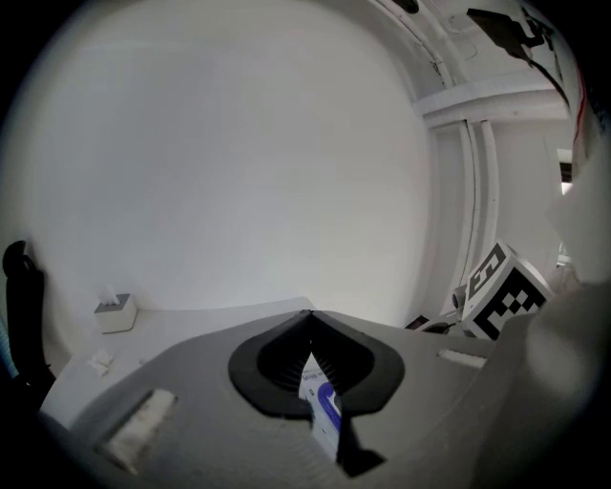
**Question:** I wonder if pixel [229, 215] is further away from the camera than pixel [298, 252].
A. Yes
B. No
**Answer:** B

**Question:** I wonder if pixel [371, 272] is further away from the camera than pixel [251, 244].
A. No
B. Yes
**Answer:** B

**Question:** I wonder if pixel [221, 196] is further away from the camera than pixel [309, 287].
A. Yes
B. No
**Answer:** B

